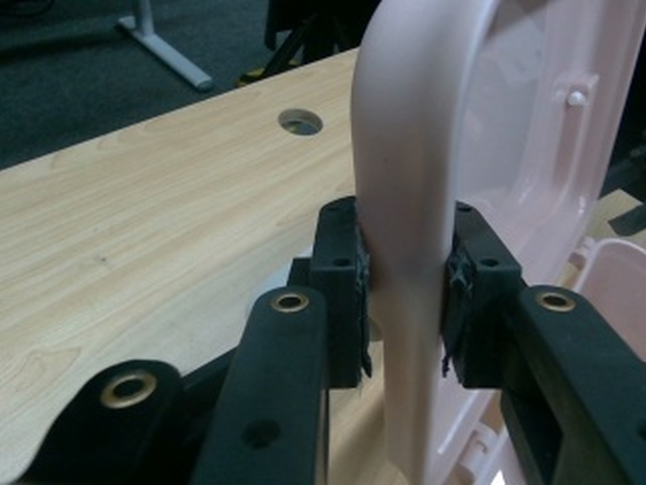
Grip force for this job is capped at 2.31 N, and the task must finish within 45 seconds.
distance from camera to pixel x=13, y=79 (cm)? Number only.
148.8
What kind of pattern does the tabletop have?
The tabletop has a light wood-grain pattern.
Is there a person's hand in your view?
No, there isn't.
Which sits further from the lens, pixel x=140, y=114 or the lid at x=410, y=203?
pixel x=140, y=114
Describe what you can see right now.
Two black gripper fingers are holding the edge of a pale pink plastic piece above a light wooden table, with a dark floor in the background.
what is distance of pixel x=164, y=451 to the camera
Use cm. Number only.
5.8
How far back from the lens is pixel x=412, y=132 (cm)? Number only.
7.8
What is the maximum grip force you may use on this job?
The maximum grip force is 2.31 N.
